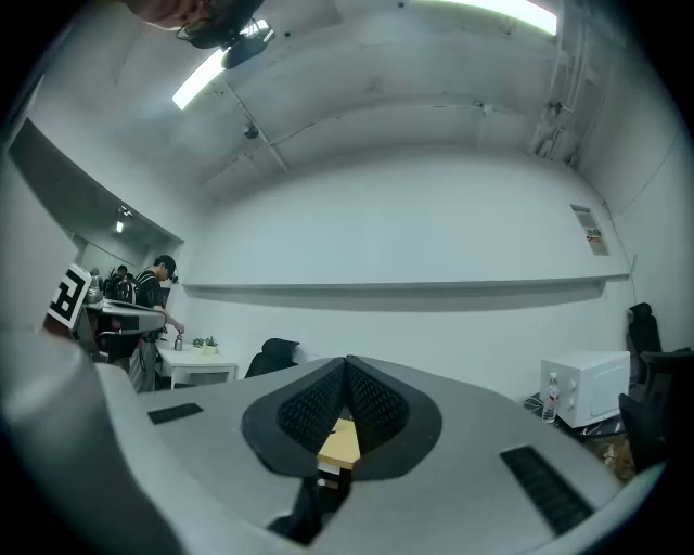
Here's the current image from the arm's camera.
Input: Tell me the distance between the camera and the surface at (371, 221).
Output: The depth is 1.22m.
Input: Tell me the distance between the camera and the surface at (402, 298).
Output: The depth is 1.11m.
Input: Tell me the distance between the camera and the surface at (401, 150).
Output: The depth is 1.50m.
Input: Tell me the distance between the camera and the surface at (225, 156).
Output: The depth is 1.72m.
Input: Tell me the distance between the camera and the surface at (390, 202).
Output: The depth is 1.25m.
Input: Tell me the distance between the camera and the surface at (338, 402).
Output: The depth is 0.09m.
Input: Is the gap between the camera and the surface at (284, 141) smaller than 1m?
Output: no
